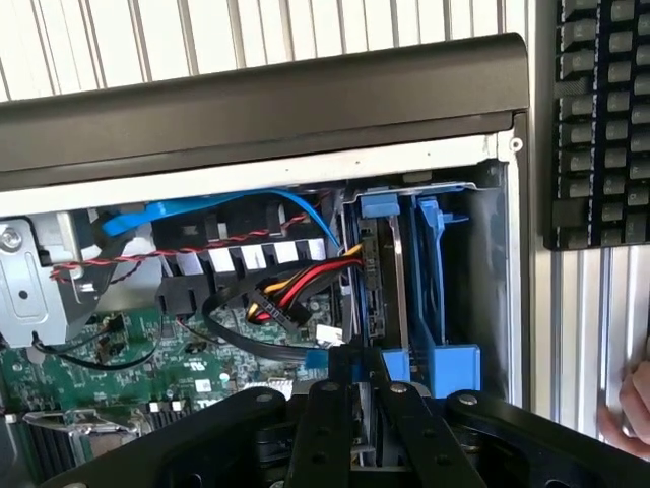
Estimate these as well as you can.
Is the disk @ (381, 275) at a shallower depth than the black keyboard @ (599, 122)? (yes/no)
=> Yes
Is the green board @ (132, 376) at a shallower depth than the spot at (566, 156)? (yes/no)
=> No
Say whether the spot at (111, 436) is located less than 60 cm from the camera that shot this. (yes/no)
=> Yes
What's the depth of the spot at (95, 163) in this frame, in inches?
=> ~6.5 in
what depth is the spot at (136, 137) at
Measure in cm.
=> ~16.2 cm
